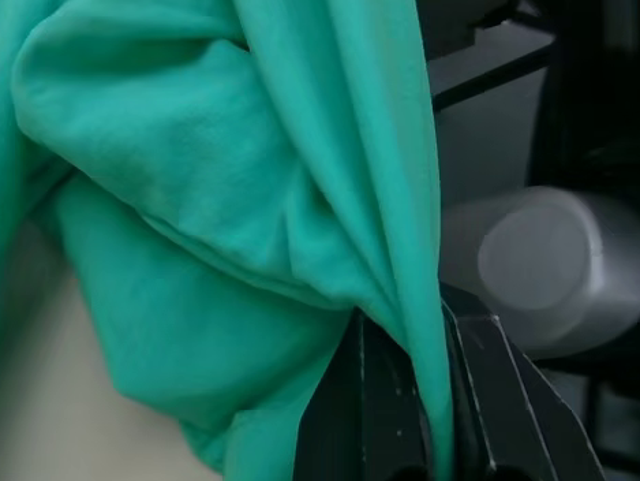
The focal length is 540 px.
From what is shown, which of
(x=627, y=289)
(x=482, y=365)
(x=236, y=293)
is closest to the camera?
(x=482, y=365)

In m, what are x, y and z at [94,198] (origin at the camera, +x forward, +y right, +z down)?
(0.096, -0.039, -0.007)

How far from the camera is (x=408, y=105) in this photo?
70 mm

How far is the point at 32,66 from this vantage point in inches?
3.29

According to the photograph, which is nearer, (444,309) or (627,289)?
(444,309)

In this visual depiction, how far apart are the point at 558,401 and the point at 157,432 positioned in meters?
0.077

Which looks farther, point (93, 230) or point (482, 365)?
point (93, 230)

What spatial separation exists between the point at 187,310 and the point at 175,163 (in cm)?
2.6

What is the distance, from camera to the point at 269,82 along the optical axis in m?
0.075

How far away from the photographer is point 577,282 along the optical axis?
0.844 feet

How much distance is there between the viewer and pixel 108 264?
0.095 meters

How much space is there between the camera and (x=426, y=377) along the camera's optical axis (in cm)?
6.4

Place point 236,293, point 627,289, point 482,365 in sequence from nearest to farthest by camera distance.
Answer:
1. point 482,365
2. point 236,293
3. point 627,289

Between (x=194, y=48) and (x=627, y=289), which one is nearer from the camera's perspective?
(x=194, y=48)

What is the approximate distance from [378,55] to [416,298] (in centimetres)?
3.1

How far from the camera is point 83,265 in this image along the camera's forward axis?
0.097 meters

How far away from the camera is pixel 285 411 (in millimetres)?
91

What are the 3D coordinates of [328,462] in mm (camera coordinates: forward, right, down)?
(60, 1, 25)

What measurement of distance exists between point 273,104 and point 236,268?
0.085 ft

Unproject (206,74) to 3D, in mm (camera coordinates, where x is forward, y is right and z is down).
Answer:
(86, -18, -26)

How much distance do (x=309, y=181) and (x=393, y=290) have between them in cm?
2.1

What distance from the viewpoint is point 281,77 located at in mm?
74

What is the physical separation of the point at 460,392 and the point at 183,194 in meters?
0.049
